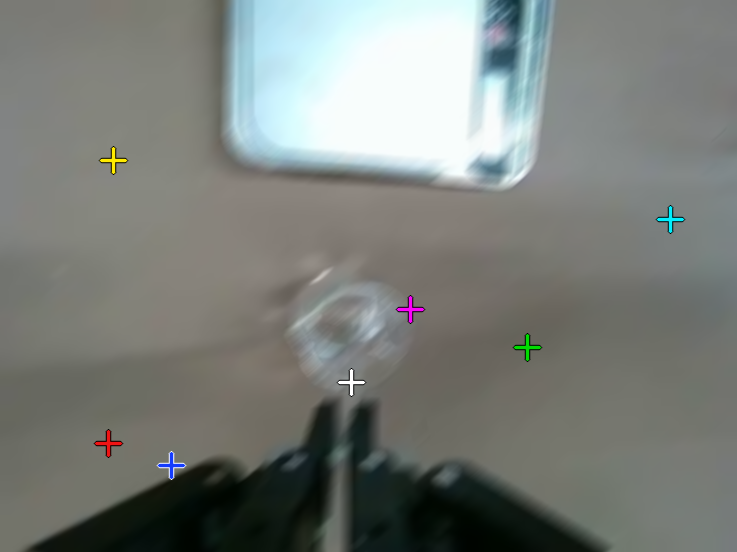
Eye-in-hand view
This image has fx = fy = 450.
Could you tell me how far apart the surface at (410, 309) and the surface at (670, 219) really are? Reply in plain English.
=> The real-world distance between the surface at (410, 309) and the surface at (670, 219) is approximately 249 mm.
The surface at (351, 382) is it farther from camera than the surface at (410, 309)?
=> No
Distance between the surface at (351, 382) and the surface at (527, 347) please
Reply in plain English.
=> The distance of the surface at (351, 382) from the surface at (527, 347) is about 177 mm.
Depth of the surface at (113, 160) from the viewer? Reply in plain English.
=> The surface at (113, 160) is at a depth of 259 mm.
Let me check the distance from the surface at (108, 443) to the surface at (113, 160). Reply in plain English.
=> As the crow flies, the surface at (108, 443) to the surface at (113, 160) is 179 mm.
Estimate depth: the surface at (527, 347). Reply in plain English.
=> From the lens, the surface at (527, 347) is about 365 mm away.
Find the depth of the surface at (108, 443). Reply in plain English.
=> Along the camera's viewing axis, the surface at (108, 443) is 287 mm out.
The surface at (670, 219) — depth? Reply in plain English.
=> Relative to the camera, the surface at (670, 219) sits at a depth of 384 mm.
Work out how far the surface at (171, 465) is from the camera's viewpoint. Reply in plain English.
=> The z-distance from the camera to the surface at (171, 465) is 300 mm.
